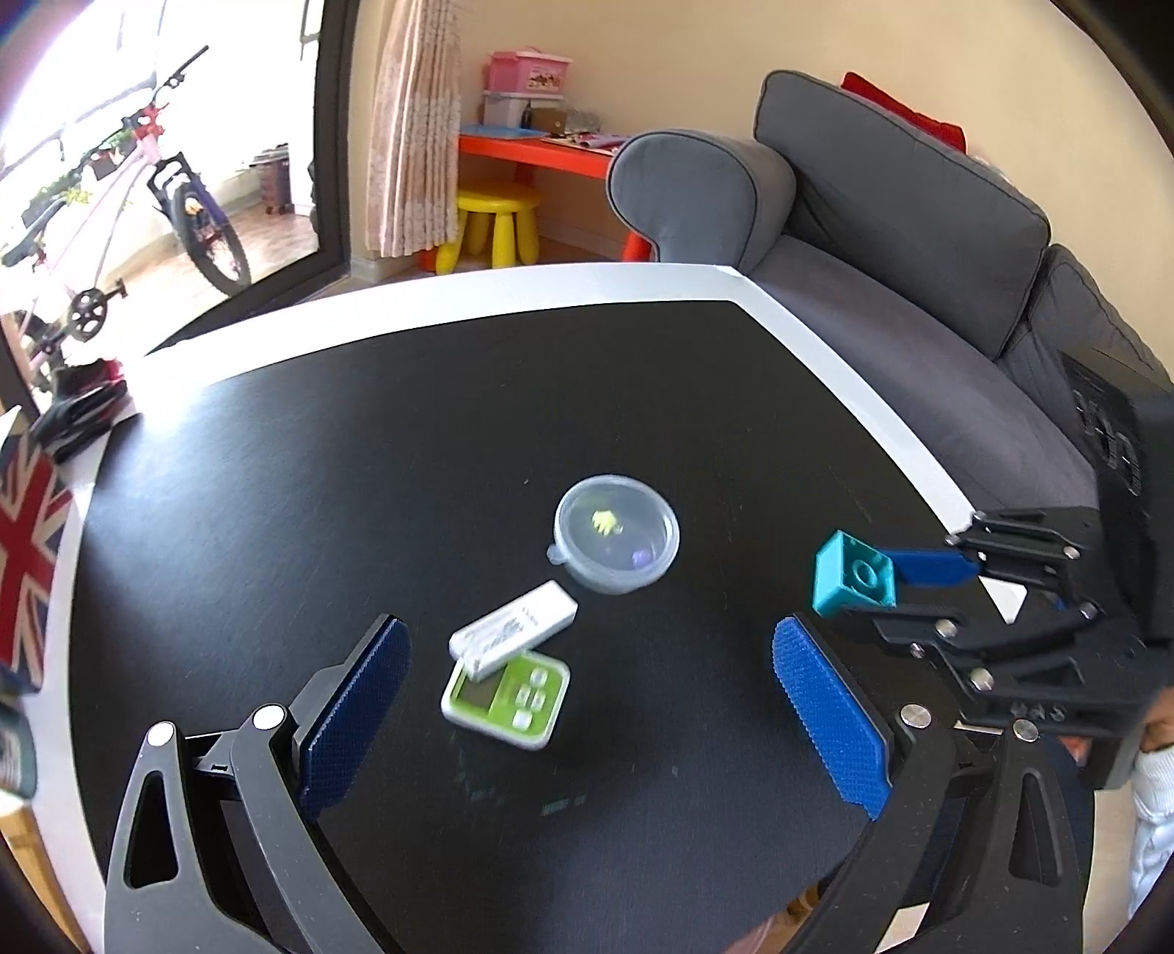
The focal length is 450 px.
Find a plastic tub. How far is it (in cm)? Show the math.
Position in the image: (617, 534)
Edge pixels: (561, 499), (666, 569)
Size in the image = sqrt((666 - 561)**2 + (569 - 499)**2) = 126 px
True size ~ 5.9 cm
Depth = focal length * true size / size in the image = 450 * 5.9 / 126 = 21.1 cm
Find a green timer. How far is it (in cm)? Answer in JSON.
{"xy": [515, 704], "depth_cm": 16.9}
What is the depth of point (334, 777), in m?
0.06
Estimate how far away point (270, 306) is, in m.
1.00
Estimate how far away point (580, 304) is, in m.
0.39
